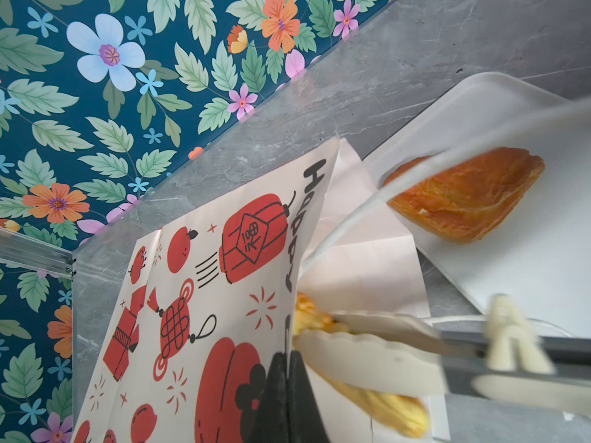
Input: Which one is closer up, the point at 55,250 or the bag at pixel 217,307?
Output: The bag at pixel 217,307
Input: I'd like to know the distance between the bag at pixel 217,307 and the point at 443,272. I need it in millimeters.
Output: 221 mm
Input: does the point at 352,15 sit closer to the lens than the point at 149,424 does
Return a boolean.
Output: False
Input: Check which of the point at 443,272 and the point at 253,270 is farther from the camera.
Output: The point at 443,272
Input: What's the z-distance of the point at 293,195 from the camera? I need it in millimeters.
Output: 152 mm
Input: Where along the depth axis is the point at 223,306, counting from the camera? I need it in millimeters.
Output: 149 mm
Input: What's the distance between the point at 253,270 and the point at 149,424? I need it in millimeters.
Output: 108 mm
